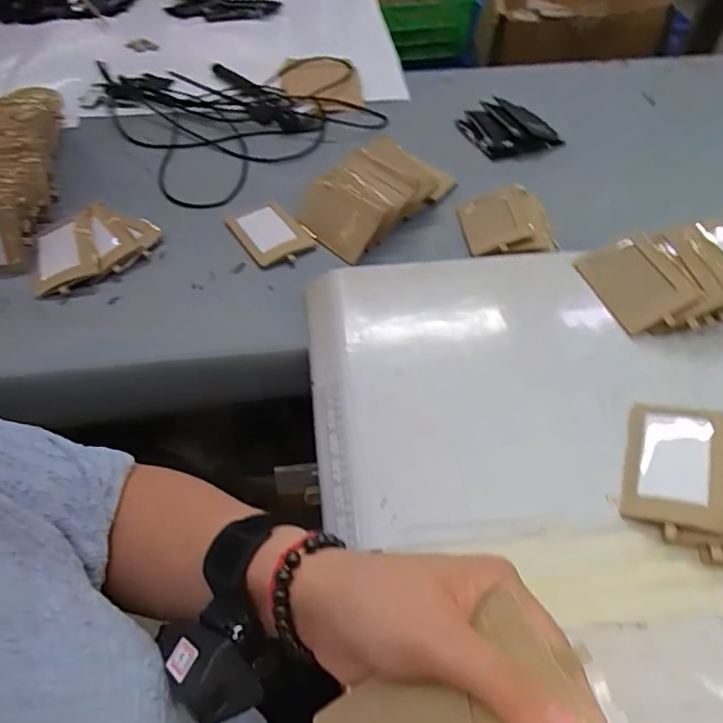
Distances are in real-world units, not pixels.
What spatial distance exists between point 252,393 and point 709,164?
1277 mm

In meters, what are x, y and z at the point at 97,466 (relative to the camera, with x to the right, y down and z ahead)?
(-0.169, 0.067, 0.358)

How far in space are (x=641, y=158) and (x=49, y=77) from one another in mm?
1235

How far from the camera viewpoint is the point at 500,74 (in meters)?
1.04

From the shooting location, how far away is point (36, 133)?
2.318 feet

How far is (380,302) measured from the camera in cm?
57.4

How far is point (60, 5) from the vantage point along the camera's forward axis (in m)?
0.95

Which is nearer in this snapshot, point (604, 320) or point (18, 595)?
point (18, 595)

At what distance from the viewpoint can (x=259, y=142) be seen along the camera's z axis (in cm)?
82.2

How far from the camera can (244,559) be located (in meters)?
0.28

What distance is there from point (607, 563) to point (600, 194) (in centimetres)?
123.6

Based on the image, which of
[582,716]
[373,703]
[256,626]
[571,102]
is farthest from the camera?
[571,102]

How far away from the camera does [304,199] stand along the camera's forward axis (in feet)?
2.35

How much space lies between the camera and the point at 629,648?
38.5 centimetres

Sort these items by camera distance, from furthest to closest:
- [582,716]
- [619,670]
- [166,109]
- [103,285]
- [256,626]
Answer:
1. [166,109]
2. [103,285]
3. [619,670]
4. [256,626]
5. [582,716]

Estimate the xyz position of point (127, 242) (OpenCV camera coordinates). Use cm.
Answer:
(-27.2, -13.8, 65.0)

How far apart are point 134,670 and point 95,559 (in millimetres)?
94

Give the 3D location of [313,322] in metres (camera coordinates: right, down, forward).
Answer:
(-0.049, -0.040, 0.579)

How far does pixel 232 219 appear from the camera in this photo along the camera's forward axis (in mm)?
687

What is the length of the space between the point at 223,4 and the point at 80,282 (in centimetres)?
67.2

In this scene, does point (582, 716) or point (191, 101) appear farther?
point (191, 101)

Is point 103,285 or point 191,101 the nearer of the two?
point 103,285

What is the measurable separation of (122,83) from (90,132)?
0.335 ft
